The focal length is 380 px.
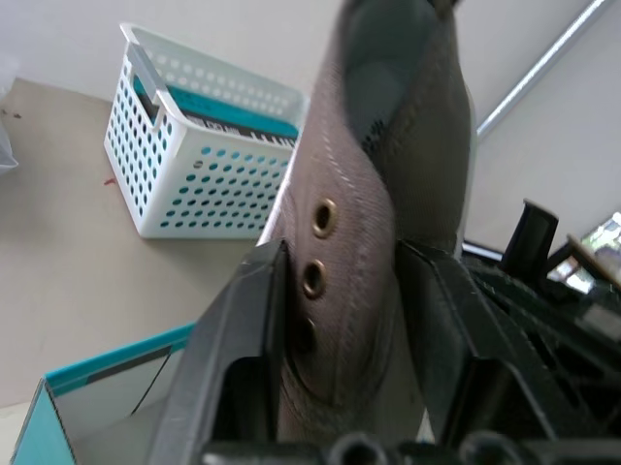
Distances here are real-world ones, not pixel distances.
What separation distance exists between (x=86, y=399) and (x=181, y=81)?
0.312m

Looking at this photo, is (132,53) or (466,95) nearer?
(466,95)

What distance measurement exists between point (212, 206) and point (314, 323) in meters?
0.307

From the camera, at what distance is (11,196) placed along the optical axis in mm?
319

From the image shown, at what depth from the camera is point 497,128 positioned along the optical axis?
103.2 centimetres

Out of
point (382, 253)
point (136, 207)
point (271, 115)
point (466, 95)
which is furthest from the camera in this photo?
point (271, 115)

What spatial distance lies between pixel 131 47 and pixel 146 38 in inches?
0.99

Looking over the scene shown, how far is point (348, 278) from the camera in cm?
7.5

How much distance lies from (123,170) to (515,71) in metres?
0.941

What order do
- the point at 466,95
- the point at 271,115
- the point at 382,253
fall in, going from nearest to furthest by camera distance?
the point at 382,253 < the point at 466,95 < the point at 271,115

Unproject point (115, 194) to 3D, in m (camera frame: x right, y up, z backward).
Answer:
(-0.199, 0.041, -0.390)

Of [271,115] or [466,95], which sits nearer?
[466,95]

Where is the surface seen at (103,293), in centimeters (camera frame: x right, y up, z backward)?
(-16.3, -4.6, -29.9)

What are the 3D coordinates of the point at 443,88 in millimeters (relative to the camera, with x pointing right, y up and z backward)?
(33, 36, -94)

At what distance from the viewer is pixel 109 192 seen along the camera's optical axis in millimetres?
386

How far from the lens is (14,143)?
0.366 metres

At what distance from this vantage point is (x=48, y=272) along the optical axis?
285mm

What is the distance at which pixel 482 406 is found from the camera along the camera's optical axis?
0.073 metres

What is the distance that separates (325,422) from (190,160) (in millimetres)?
275

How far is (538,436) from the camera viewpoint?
0.064 metres

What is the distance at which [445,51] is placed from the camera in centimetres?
9.2

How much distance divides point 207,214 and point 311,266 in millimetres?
310

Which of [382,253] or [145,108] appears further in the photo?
[145,108]
